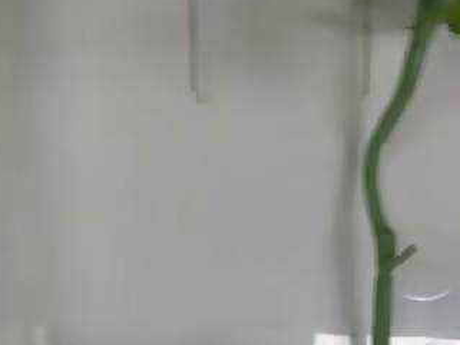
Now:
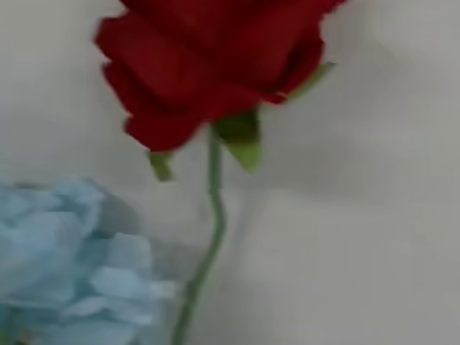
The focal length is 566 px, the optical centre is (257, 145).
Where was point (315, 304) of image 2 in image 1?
out of view
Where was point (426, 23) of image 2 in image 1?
out of view
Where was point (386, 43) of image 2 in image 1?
out of view
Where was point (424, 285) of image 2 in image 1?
out of view
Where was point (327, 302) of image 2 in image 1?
out of view
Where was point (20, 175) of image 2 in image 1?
out of view
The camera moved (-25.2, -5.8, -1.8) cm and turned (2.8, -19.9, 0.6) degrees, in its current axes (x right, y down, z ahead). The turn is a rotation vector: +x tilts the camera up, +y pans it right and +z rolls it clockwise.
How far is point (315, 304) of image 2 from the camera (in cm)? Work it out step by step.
Match in image 1: out of view, so can't triangulate
Depth by eye ≈ 24.6 cm
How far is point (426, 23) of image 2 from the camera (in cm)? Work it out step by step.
Match in image 1: out of view, so can't triangulate
Depth by eye ≈ 21.7 cm
